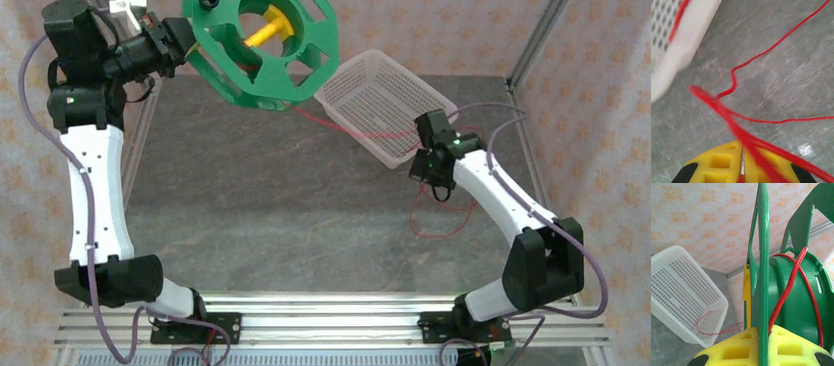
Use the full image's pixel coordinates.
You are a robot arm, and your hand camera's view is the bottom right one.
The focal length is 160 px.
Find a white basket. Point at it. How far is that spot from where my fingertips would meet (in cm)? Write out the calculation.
Where the fingertips would meet: pixel (766, 334), depth ≈ 9.4 cm
White basket: pixel (681, 295), depth ≈ 66.1 cm
Forward = object depth - fingertip depth = 66.1 - 9.4 = 56.7 cm
Right of the fingertips ≈ -34.5 cm
Down from the fingertips ≈ 5.1 cm
Straight-line distance = √(forward² + right² + down²) = √(56.7² + (-34.5)² + 5.1²) = 66.6 cm
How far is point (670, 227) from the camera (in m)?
0.55
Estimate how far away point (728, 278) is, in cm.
109.0
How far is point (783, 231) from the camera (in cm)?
82.6
